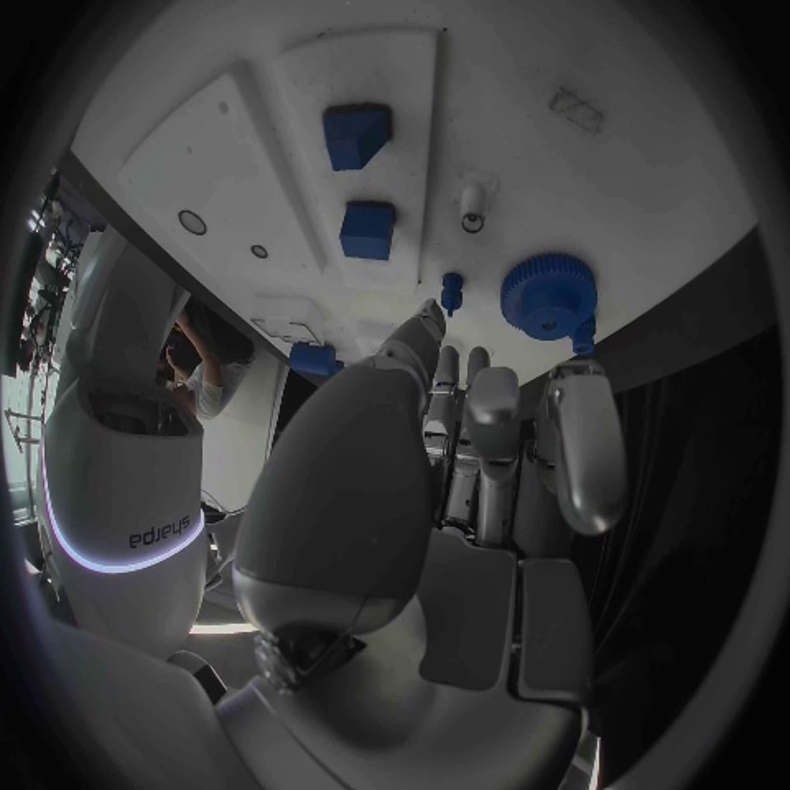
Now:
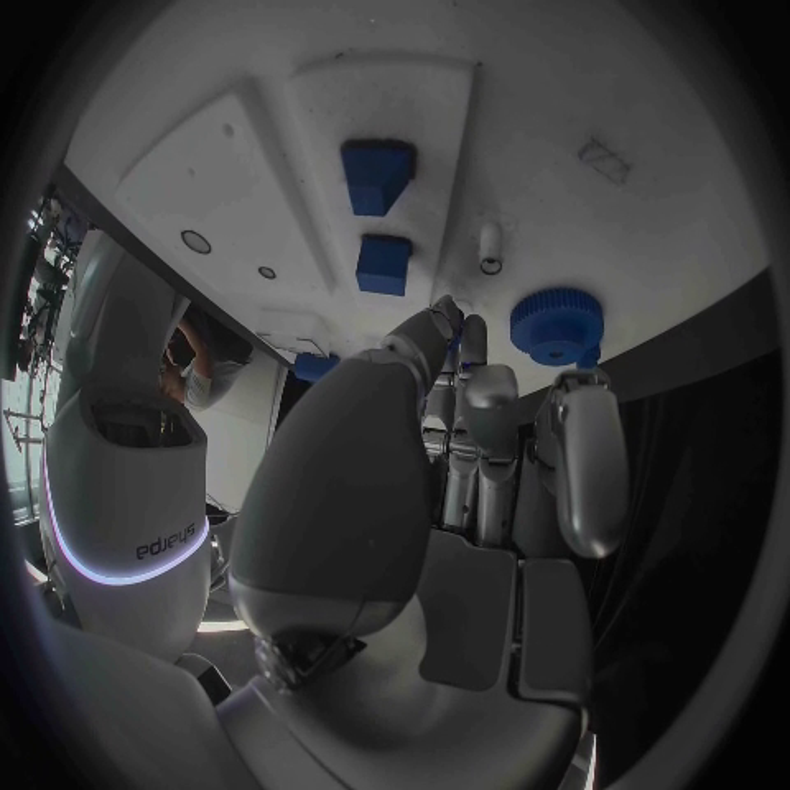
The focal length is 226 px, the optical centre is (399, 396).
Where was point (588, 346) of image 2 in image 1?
[582, 317]
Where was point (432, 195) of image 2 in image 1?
[409, 155]
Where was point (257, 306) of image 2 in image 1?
[252, 294]
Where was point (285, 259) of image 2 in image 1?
[276, 235]
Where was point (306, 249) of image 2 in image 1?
[296, 223]
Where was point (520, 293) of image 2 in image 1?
[509, 262]
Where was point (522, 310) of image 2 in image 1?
[512, 279]
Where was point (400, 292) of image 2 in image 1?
[385, 256]
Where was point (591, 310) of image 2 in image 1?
[582, 275]
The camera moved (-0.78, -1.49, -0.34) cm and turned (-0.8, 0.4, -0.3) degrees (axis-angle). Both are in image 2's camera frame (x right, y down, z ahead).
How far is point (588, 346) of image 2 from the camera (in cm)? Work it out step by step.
Same point in image 1: (582, 317)
Lens distortion: too large to triangulate
Depth ≈ 11.5 cm
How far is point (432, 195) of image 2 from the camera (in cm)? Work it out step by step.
Same point in image 1: (409, 155)
Lens distortion: too large to triangulate
Depth ≈ 6.8 cm
